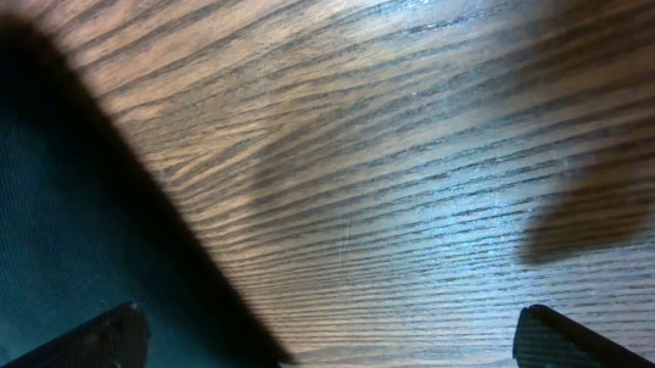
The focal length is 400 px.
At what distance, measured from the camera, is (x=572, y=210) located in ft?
0.304

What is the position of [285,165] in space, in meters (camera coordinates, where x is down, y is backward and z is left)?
(-0.006, -0.118, 0.012)

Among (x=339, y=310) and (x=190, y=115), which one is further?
(x=339, y=310)

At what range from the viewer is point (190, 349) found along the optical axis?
0.524ft

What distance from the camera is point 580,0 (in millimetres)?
71

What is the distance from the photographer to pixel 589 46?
75 mm

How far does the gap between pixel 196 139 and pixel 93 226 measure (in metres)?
0.052

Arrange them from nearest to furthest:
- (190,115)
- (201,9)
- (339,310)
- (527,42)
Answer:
(527,42)
(201,9)
(190,115)
(339,310)

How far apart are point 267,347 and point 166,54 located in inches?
5.07

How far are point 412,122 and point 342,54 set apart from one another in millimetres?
23

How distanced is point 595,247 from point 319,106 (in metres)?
0.077

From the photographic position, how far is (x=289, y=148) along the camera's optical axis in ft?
0.373

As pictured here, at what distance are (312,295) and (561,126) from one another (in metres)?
0.099

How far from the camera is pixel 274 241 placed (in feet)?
0.450

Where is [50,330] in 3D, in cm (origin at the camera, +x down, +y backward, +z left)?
(5.9, -15.8, 11.1)

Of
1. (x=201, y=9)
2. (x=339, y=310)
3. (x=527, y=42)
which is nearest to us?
(x=527, y=42)

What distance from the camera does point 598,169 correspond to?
0.086m

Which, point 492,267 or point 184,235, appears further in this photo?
point 184,235

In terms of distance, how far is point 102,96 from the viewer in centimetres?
13.1

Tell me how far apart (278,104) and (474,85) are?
0.165 ft

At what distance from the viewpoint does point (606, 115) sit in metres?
0.080

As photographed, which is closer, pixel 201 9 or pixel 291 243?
pixel 201 9

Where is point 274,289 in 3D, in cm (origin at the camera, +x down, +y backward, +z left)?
(4.0, -15.2, 2.0)
